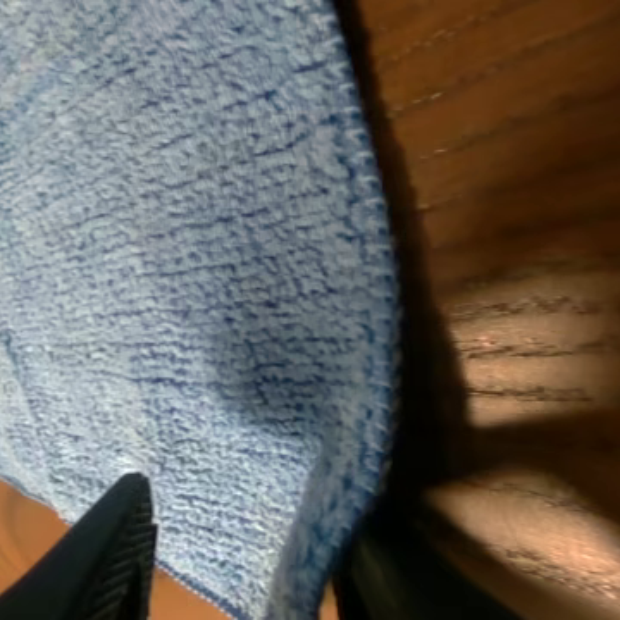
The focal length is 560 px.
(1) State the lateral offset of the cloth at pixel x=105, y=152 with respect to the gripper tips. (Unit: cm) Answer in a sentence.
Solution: The horizontal offset in the image from the tool tip to the cloth at pixel x=105, y=152 is 2.5 centimetres left.
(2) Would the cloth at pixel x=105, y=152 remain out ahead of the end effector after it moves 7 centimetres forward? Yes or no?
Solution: No
